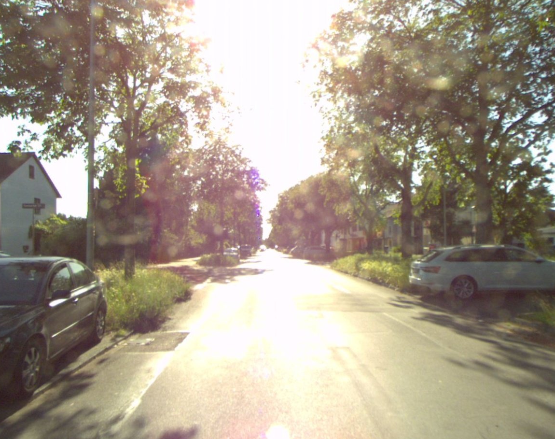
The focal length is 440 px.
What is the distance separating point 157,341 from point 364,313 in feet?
17.3

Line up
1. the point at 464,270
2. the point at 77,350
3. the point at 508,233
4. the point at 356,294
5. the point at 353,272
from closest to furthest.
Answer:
the point at 77,350 < the point at 464,270 < the point at 356,294 < the point at 353,272 < the point at 508,233

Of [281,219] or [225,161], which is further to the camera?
[281,219]

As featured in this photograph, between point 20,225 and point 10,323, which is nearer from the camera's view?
point 10,323

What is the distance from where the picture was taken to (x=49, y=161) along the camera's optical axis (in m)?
11.2

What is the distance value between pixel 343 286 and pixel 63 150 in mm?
11759

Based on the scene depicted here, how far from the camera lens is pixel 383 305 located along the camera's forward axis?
1222cm

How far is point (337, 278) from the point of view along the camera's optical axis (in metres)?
21.7

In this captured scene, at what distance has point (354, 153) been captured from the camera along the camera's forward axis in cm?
2593

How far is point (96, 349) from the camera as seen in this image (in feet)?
22.4

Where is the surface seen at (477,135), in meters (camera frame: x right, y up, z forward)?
(6.84, 2.85, 15.70)

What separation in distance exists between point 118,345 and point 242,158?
33.3 m

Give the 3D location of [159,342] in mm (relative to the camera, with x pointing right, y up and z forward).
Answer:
(-2160, -2249, 7779)

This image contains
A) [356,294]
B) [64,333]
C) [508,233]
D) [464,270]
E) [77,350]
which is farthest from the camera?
[508,233]

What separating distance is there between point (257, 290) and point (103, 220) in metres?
17.3

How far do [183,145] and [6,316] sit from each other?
9637 mm

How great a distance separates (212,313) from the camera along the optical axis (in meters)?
11.0

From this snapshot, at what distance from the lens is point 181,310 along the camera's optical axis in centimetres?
1151

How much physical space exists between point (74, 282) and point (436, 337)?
6355mm

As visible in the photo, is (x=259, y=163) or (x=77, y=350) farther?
(x=259, y=163)

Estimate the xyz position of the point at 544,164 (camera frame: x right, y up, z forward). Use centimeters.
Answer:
(1672, 335, 2877)

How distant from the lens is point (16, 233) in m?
31.7

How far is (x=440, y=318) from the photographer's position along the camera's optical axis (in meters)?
10.4
